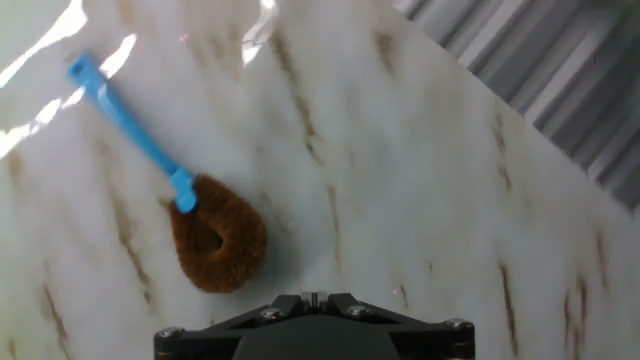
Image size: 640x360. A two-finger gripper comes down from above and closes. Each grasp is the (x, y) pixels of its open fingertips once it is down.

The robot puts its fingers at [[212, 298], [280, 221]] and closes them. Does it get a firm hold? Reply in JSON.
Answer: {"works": false, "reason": "off_balance"}

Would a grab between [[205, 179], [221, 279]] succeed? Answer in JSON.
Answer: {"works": false, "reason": "too_narrow"}

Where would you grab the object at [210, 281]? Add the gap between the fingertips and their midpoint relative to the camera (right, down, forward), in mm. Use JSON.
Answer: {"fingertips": [[171, 248], [224, 174]], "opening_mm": 82, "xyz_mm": [-113, 32, 408]}

